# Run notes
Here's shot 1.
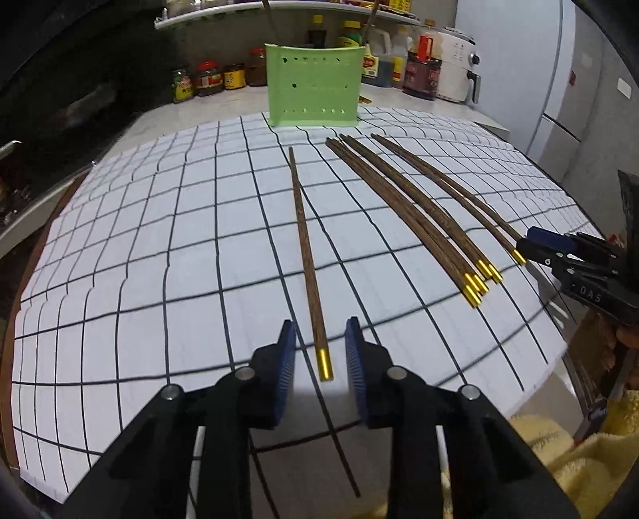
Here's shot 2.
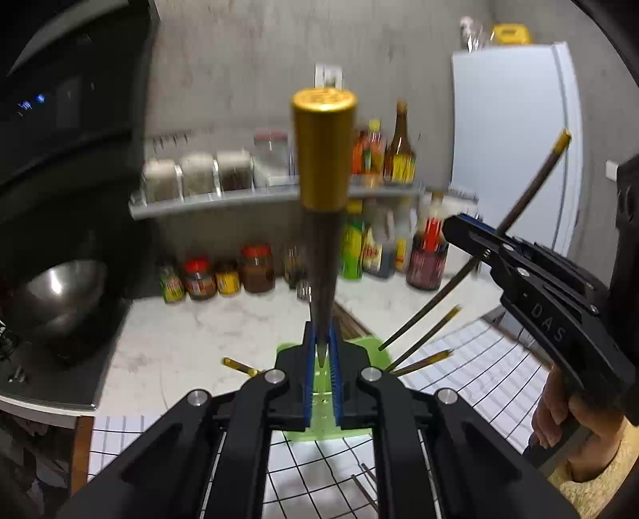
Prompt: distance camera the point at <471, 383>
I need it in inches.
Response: 14.5 inches

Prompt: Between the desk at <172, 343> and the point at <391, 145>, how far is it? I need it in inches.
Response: 30.9 inches

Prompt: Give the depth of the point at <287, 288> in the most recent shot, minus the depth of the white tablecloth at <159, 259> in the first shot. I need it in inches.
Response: 21.9 inches

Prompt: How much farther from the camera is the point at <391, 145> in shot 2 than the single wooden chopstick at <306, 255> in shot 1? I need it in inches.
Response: 19.0 inches

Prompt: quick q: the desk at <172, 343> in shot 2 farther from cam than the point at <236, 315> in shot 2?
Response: No

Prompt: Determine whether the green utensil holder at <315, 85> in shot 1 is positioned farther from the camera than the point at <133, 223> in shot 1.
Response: Yes

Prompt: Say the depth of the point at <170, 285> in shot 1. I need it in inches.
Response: 5.7 inches

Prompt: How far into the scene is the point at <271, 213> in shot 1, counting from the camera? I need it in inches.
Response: 7.5 inches

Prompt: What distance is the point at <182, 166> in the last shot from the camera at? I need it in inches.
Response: 18.0 inches

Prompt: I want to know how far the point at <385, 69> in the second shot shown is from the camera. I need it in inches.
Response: 23.7 inches

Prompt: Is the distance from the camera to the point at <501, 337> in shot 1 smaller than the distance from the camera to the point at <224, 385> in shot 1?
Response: No

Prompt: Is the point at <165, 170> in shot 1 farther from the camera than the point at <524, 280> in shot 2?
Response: Yes

